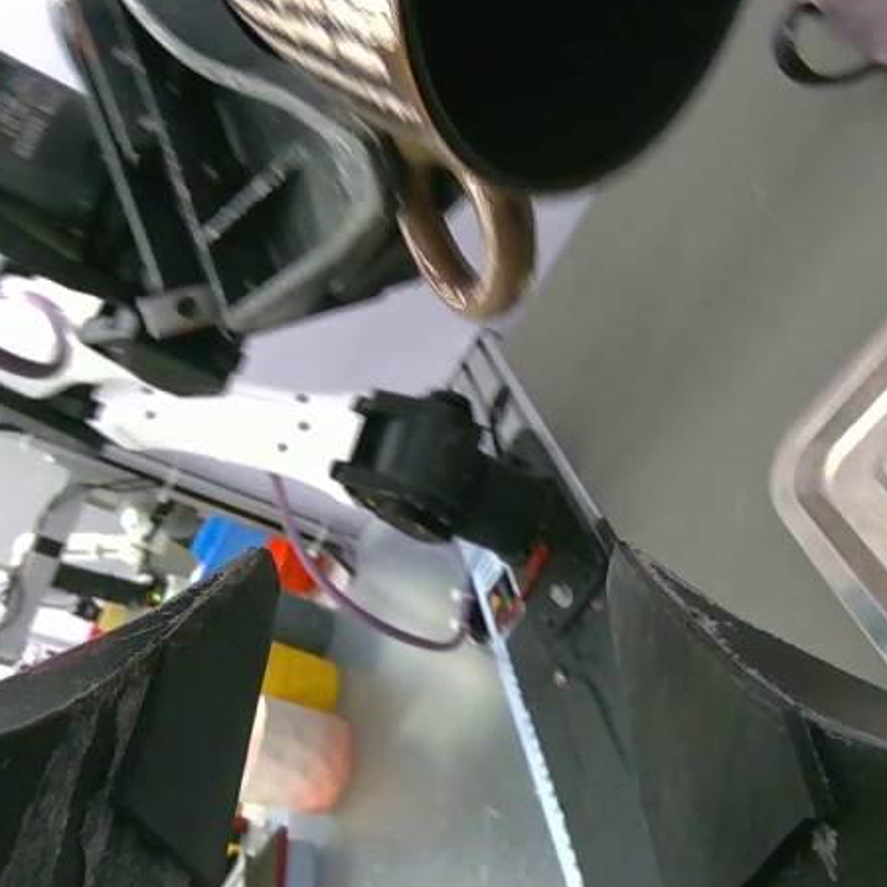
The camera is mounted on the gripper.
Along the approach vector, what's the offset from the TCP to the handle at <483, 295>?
The handle at <483, 295>: 28 mm.
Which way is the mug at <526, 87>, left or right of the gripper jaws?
I'm going with right.
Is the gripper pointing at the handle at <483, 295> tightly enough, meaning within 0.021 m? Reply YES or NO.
NO
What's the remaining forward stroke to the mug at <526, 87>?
Looks like 40 mm.
